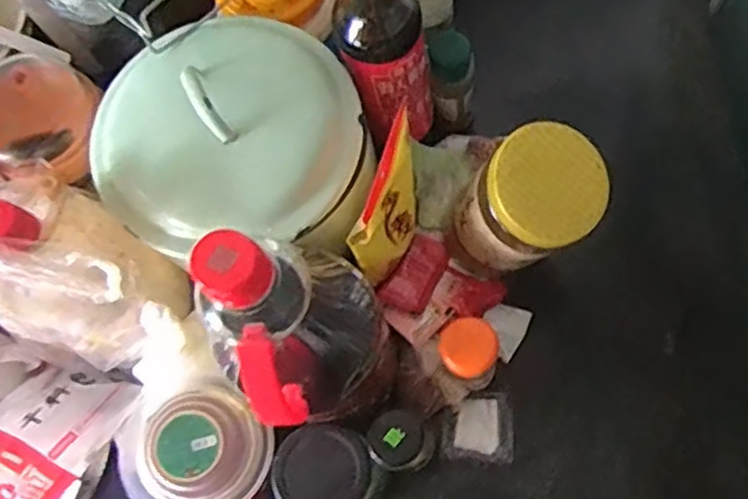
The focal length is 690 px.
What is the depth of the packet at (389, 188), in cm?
51.6
